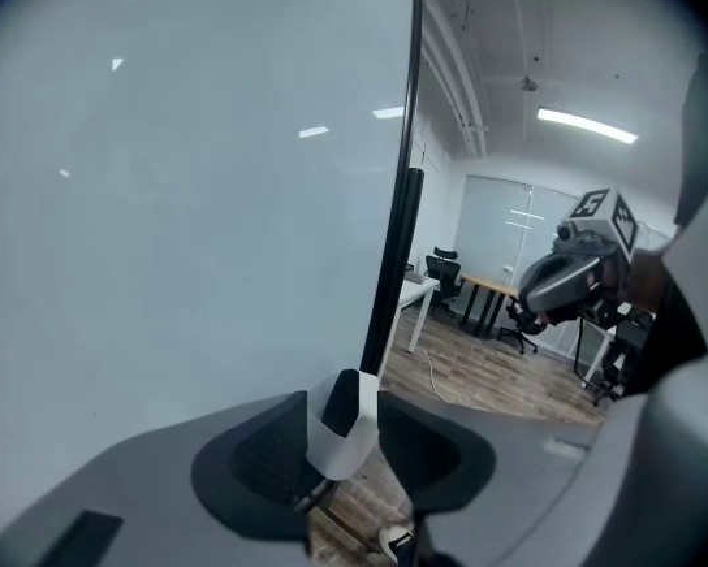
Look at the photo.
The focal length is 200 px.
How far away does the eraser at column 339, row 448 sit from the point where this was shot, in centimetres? 14.2 cm
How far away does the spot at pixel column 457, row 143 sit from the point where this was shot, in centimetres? 284.5 cm
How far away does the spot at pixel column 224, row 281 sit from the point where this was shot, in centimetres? 8.3 cm
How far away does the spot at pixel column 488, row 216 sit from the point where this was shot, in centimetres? 283.1 cm
